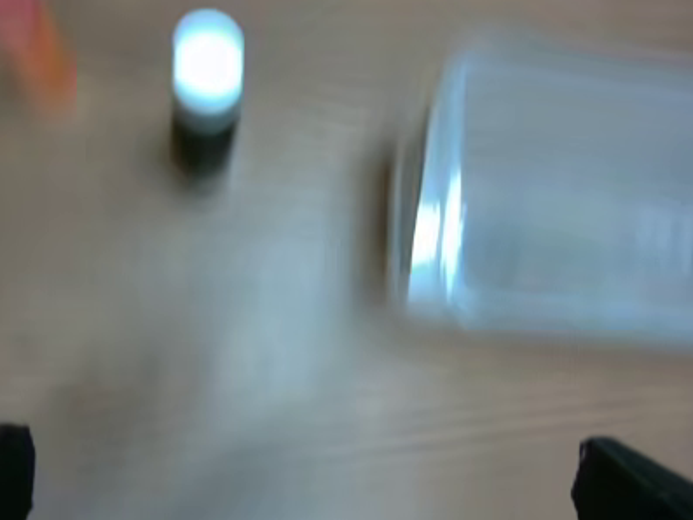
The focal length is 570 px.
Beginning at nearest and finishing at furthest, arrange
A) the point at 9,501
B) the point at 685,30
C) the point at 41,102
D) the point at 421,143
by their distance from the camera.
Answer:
the point at 9,501 → the point at 41,102 → the point at 421,143 → the point at 685,30

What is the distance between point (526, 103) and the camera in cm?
39.5

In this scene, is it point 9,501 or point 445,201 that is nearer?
point 9,501

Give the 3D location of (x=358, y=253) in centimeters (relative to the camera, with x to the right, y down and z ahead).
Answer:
(0.7, -0.4, 34.5)

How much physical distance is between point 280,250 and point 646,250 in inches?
9.81

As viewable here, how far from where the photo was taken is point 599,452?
92 millimetres

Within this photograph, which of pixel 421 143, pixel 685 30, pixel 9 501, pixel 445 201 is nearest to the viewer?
pixel 9 501

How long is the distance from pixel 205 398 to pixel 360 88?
21.4cm

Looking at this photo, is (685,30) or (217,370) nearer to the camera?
(217,370)

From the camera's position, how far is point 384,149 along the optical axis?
14.24 inches

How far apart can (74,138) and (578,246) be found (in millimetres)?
322

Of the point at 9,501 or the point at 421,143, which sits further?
the point at 421,143

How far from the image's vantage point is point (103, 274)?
306 mm

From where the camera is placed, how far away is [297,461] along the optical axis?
0.315 metres

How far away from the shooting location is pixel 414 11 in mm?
385

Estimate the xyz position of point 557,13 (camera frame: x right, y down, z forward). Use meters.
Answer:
(0.151, -0.177, 0.414)

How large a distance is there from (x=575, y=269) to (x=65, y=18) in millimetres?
355

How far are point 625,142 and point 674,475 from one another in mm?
377

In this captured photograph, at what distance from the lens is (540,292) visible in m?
0.371

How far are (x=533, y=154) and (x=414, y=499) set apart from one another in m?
0.233

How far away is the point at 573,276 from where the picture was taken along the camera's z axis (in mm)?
379

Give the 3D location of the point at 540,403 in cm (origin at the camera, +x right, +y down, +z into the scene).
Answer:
(11.8, 8.8, 35.8)

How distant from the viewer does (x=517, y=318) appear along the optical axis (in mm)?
364
